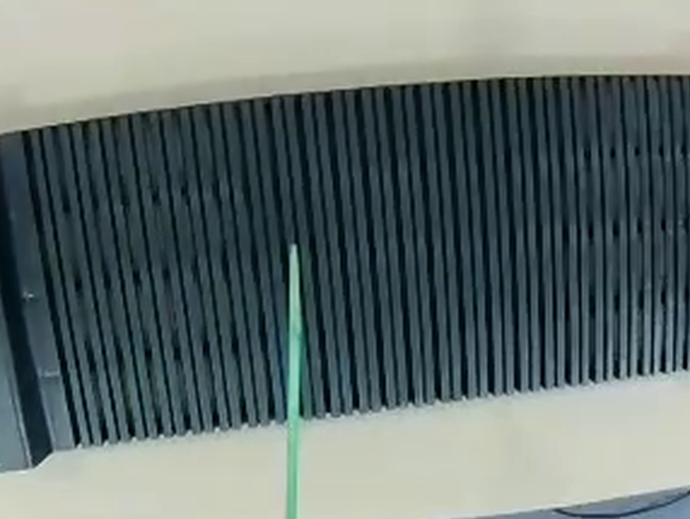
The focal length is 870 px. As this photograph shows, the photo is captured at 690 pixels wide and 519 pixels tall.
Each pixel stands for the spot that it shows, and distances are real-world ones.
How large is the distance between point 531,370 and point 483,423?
0.048m

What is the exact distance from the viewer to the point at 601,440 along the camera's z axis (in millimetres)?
526

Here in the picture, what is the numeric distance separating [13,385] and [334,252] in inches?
7.26

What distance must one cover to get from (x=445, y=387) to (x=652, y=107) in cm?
20.2

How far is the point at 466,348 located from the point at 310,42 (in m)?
0.190

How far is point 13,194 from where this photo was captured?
43.0cm

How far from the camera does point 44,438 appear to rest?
0.443 metres

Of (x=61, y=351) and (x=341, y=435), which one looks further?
(x=341, y=435)

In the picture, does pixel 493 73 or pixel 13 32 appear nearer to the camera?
pixel 13 32

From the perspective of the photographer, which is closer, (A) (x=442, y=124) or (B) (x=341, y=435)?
(A) (x=442, y=124)

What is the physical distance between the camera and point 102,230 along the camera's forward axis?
1.457 feet

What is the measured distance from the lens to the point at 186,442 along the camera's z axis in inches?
19.23

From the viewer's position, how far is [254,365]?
18.31 inches

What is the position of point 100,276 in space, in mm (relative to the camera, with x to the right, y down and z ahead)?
(-129, 7, 445)

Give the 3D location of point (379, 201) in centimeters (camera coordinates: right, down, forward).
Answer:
(1.9, -3.1, 46.4)

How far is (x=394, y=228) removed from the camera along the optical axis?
466mm

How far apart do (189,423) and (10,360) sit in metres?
0.106

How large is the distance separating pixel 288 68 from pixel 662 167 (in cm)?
22.1

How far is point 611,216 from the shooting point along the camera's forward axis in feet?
1.580

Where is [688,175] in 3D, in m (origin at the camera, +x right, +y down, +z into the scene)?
(0.202, -0.054, 0.483)

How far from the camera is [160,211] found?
445 mm
